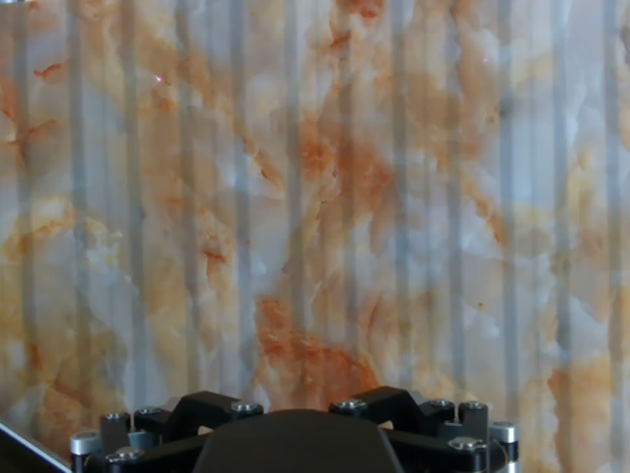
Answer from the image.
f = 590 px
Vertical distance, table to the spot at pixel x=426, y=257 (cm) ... 0.0
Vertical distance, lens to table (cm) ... 44.7
